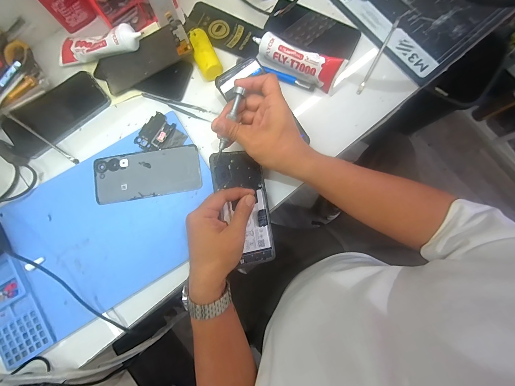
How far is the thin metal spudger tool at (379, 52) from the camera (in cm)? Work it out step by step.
Opposite edges: (399, 16), (357, 94)
Physical span parallel to the image plane: about 15.3 cm
Span in pixels = sqrt((399 - 357)^2 + (94 - 16)^2) = 89 px
Focal length: about 240 px
Distance = focal length * physical span / span in pixels = 240 * 15.3 / 89 = 41.3 cm
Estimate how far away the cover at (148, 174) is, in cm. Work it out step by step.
Opposite edges: (94, 182), (200, 167)
Physical span parallel to the image plane: about 16.8 cm
Span in pixels = sqrt((200 - 94)^2 + (182 - 167)^2) = 107 px
Distance = focal length * physical span / span in pixels = 240 * 16.8 / 107 = 37.7 cm
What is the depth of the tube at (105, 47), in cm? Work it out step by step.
Opposite edges: (60, 54), (141, 33)
Physical span parallel to the image plane: about 13.6 cm
Span in pixels = sqrt((141 - 60)^2 + (54 - 33)^2) = 84 px
Distance = focal length * physical span / span in pixels = 240 * 13.6 / 84 = 38.9 cm
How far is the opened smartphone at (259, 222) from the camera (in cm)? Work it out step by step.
Opposite edges: (225, 152), (248, 270)
Physical span parallel to the image plane: about 17.5 cm
Span in pixels = sqrt((248 - 225)^2 + (270 - 152)^2) = 120 px
Distance = focal length * physical span / span in pixels = 240 * 17.5 / 120 = 35.0 cm
